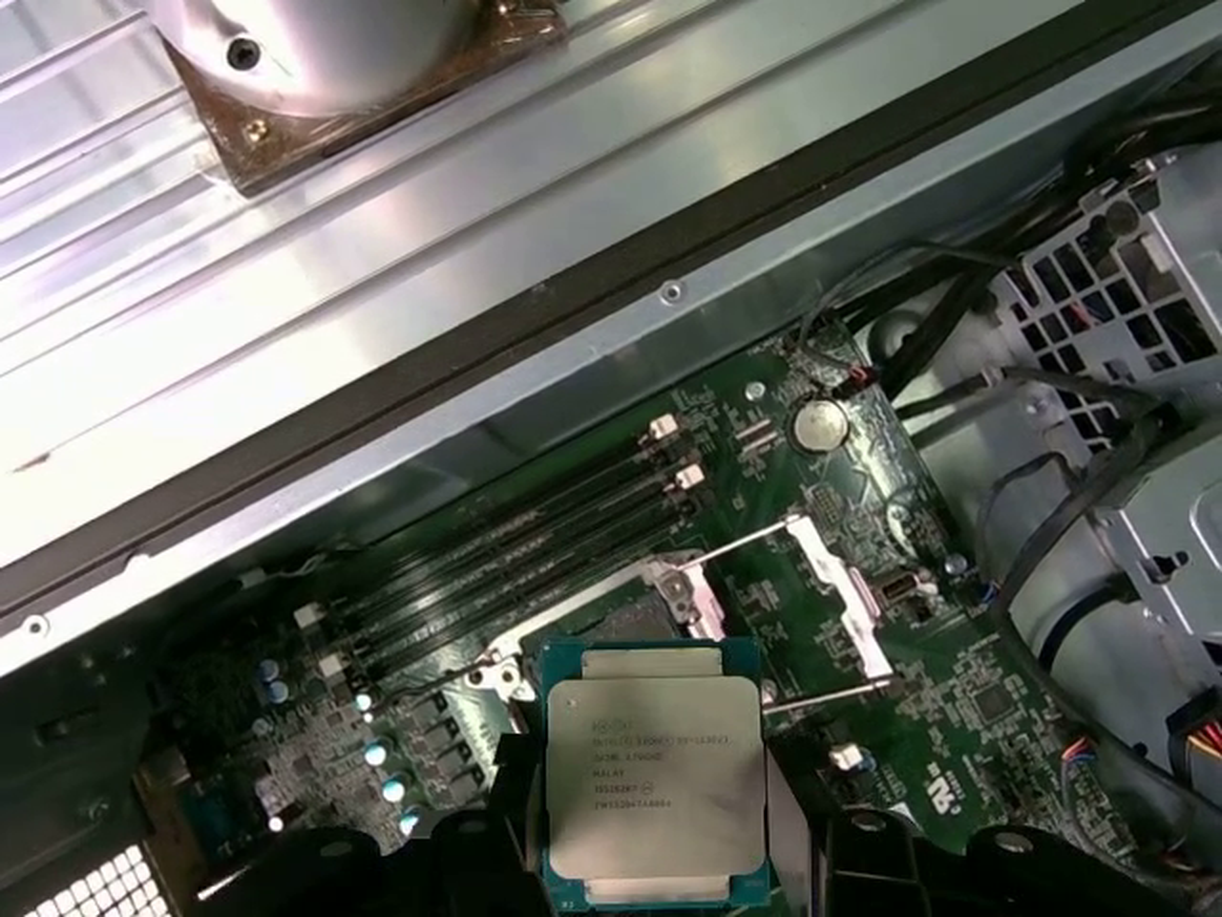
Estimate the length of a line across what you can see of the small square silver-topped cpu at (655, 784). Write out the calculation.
Actual span ~ 3.7 cm
Endpoints: (653, 679), (657, 878)
Span in the image = sqrt((657 - 653)**2 + (878 - 679)**2) = 199 px
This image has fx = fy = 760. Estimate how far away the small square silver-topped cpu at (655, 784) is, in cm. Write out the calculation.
Depth = focal length * actual span / span in the image = 760 * 3.7 / 199 = 14.1 cm
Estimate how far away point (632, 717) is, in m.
0.145
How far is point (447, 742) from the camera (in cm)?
28.2
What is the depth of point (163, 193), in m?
0.317
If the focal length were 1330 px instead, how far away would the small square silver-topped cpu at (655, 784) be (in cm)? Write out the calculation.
Depth = focal length * actual span / span in the image = 1330 * 3.7 / 199 = 24.7 cm
